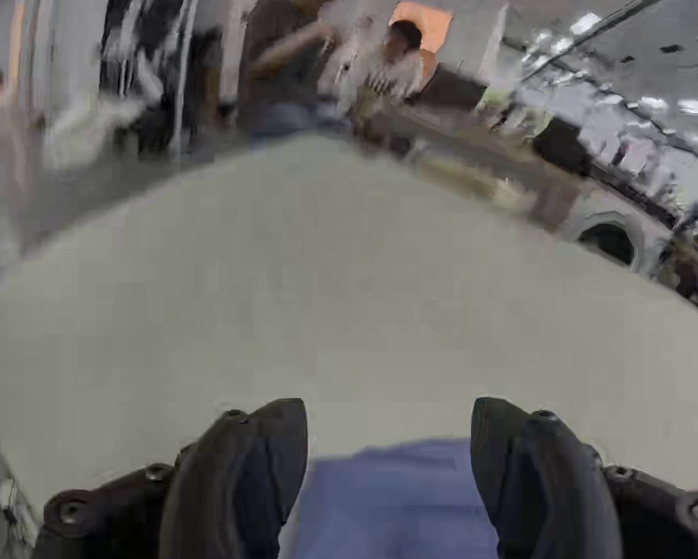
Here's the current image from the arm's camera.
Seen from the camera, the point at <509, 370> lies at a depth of 336 mm.
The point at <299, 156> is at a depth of 790 mm.
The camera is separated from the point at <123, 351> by 262 mm.
